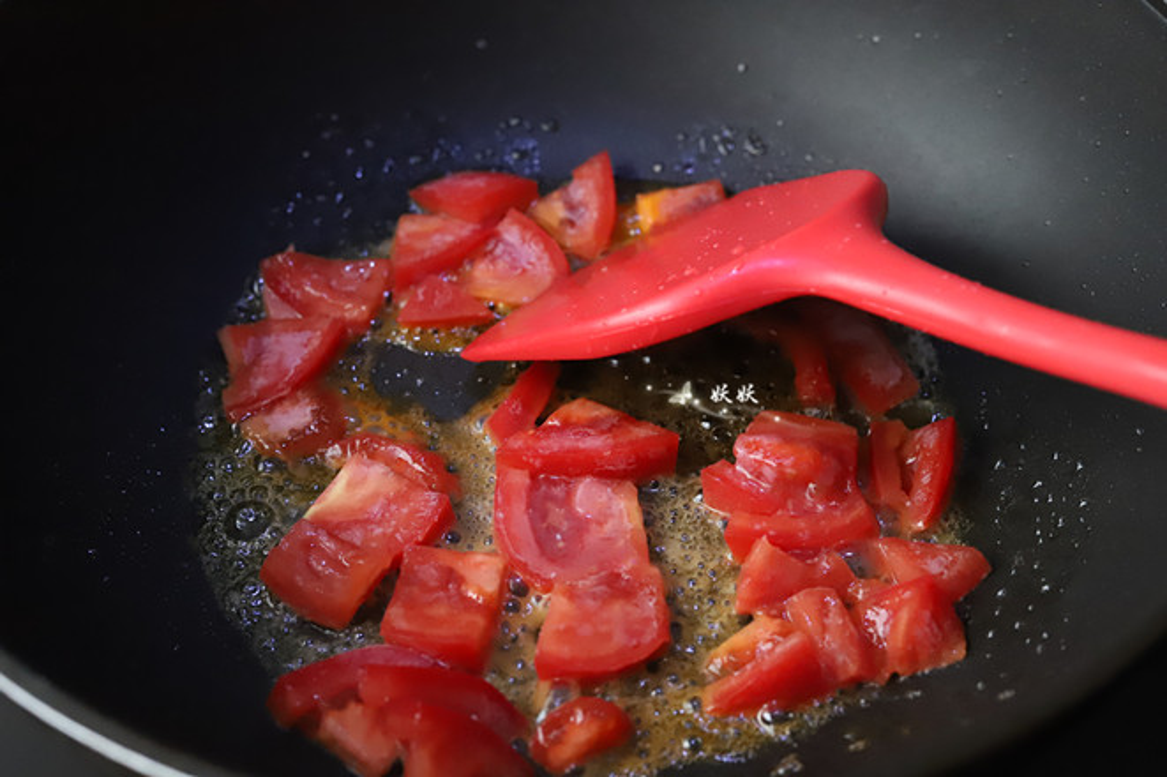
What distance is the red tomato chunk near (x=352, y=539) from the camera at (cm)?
Roughly 32.0 centimeters.
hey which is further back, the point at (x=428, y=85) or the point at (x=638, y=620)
The point at (x=428, y=85).
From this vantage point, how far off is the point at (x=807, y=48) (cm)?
Roughly 38.9 centimeters.
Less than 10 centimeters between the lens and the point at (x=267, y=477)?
No.
